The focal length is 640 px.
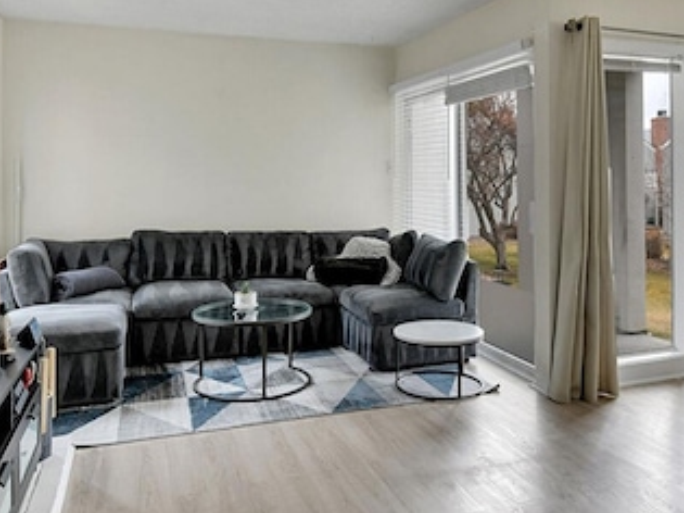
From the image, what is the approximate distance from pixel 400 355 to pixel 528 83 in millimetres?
2043

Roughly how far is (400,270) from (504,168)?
122 centimetres

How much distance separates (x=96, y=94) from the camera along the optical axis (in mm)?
5451

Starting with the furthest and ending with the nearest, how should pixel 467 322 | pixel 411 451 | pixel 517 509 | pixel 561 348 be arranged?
pixel 467 322, pixel 561 348, pixel 411 451, pixel 517 509

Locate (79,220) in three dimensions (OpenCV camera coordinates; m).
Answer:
(-2.19, -0.31, 5.51)

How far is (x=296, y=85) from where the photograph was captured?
595 centimetres

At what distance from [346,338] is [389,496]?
7.88ft

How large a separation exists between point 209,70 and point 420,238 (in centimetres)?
240

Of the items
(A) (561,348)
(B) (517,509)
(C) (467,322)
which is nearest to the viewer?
(B) (517,509)

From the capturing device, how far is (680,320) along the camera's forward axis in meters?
4.38

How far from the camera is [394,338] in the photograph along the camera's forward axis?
435cm

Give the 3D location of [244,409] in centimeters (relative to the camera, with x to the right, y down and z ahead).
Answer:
(-56, 88, 383)

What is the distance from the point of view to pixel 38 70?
17.4 feet

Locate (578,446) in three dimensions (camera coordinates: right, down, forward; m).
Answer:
(1.19, 0.95, 3.23)

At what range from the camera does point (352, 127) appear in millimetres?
6140

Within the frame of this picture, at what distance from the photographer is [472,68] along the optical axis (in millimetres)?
4760

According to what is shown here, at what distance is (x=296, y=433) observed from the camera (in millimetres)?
3470

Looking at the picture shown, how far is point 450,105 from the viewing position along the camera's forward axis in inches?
211

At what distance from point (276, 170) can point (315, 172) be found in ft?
1.22

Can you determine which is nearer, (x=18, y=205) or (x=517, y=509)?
(x=517, y=509)

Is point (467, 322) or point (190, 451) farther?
point (467, 322)

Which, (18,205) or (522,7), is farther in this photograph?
(18,205)

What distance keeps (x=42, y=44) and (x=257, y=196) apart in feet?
7.04
